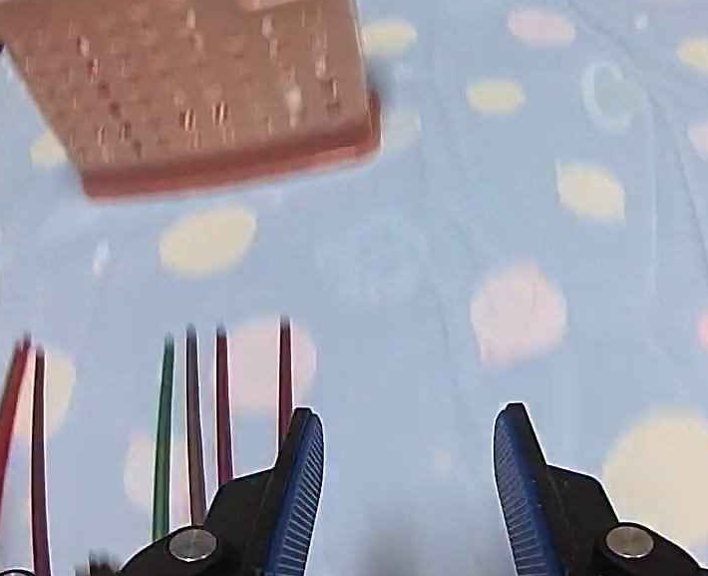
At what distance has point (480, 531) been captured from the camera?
0.666 ft

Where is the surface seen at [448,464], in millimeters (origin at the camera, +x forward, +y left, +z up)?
(220, -34, -65)

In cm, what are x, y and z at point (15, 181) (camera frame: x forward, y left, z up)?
(38.2, 23.8, 7.2)

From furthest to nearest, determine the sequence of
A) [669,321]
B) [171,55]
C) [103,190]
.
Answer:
[103,190] > [171,55] > [669,321]

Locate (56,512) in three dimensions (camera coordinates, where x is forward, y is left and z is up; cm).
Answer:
(23.5, 13.1, -9.7)

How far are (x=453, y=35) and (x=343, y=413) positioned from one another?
0.27 meters

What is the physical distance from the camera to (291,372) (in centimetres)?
25.6

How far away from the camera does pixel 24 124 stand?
16.86 inches

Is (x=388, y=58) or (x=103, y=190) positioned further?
(x=388, y=58)

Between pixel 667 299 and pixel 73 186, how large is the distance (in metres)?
0.34

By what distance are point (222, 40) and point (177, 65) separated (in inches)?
1.06

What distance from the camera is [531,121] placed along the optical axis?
320mm

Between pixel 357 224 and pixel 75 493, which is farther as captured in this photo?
pixel 357 224

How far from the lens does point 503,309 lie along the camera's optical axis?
0.25 metres

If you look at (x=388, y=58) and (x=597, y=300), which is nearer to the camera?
(x=597, y=300)

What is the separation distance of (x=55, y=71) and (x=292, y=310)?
17.5 centimetres

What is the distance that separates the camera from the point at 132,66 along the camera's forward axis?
0.906 ft

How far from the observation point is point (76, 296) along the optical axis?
30.5 cm

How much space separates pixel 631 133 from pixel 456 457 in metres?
0.20

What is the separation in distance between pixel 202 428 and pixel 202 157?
150 millimetres

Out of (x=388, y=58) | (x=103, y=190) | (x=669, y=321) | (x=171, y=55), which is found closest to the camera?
(x=669, y=321)

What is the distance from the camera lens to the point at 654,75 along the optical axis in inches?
12.99

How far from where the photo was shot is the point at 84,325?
293 mm
